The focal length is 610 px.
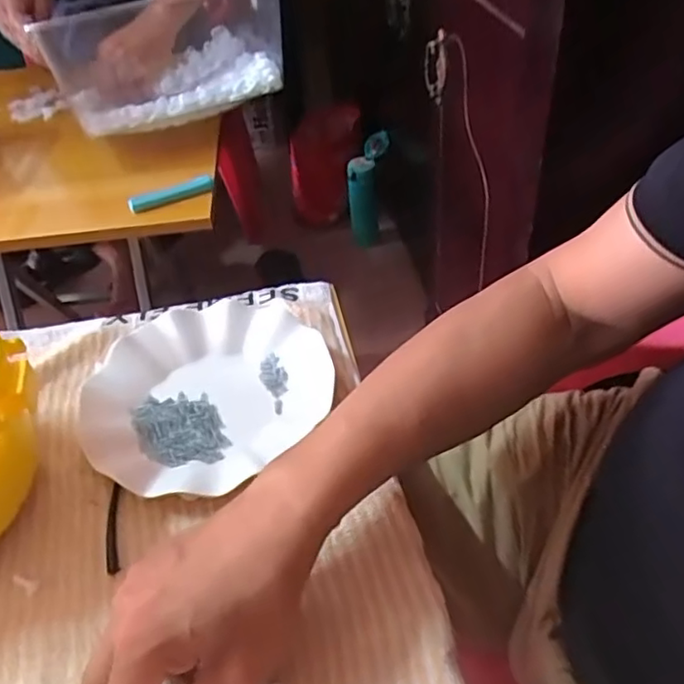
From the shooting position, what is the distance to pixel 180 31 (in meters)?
0.910

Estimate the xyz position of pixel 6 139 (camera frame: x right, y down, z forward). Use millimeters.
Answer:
(-467, -281, 851)

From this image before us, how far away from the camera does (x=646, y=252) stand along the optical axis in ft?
1.106

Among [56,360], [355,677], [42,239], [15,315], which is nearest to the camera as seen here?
[355,677]

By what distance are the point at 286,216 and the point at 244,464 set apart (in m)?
1.183

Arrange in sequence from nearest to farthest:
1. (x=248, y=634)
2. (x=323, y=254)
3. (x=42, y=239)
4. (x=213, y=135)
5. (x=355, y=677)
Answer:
(x=248, y=634)
(x=355, y=677)
(x=42, y=239)
(x=213, y=135)
(x=323, y=254)

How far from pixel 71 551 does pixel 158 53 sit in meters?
0.791

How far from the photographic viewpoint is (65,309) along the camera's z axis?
1281mm

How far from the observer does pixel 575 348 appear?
1.313 ft

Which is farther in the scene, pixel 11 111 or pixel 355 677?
pixel 11 111

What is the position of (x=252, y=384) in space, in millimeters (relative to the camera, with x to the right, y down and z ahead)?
(-69, 33, 475)

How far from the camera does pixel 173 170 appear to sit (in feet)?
2.641

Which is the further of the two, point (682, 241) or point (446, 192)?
point (446, 192)

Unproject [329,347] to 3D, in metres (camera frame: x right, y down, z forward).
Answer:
(-0.010, 0.004, 0.493)

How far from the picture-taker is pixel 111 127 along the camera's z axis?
2.462 ft

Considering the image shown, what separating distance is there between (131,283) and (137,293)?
5.1 centimetres

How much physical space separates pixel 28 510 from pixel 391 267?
1.291m

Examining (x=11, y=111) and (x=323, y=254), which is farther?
(x=323, y=254)

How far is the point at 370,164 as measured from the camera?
4.621 ft

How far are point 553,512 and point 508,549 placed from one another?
0.139ft

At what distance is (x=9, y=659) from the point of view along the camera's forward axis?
0.338 metres

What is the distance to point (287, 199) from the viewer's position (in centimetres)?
150.4

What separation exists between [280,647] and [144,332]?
295mm
